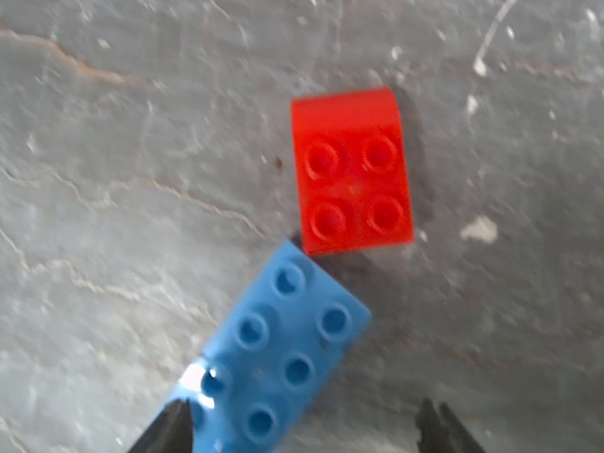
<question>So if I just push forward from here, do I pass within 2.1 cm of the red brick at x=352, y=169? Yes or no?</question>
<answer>no</answer>
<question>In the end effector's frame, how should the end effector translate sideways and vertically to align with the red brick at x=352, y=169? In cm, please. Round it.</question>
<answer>right: 1 cm, up: 4 cm</answer>
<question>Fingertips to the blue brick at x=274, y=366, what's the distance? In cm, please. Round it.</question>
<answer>2 cm</answer>
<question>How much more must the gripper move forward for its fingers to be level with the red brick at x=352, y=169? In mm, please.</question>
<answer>42 mm</answer>
